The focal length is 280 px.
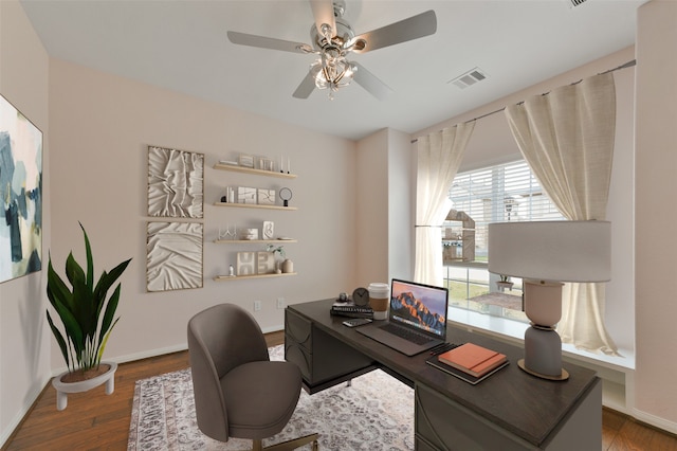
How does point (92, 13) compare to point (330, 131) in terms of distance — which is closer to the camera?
point (92, 13)

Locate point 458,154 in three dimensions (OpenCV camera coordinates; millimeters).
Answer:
(1419, -844, 3279)

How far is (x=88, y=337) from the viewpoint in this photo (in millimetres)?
2268

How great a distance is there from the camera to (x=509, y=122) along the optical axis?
2750mm

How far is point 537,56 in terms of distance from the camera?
226cm

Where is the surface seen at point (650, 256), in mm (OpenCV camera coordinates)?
(2028, 203, 1806)

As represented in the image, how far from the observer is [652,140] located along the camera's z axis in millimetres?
1809

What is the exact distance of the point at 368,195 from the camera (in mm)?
4051

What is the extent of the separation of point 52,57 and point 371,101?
287cm

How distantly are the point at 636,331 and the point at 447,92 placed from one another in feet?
8.01

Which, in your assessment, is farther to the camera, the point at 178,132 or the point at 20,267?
the point at 178,132

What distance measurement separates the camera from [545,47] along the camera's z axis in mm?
2156

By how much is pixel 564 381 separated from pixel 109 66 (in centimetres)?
382

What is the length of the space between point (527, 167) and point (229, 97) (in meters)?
3.19

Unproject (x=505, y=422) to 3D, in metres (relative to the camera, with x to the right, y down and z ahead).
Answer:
(0.52, 0.61, 0.86)

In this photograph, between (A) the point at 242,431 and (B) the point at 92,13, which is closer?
(A) the point at 242,431

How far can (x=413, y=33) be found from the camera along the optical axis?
1.50 metres

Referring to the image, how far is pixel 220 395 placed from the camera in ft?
4.03

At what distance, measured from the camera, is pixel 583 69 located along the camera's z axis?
237cm

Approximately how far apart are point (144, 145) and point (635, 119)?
13.2 ft

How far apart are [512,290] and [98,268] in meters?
4.07

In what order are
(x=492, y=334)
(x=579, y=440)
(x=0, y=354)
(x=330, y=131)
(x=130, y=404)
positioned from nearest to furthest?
1. (x=579, y=440)
2. (x=0, y=354)
3. (x=130, y=404)
4. (x=492, y=334)
5. (x=330, y=131)

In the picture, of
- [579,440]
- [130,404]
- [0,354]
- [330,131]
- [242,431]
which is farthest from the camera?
[330,131]
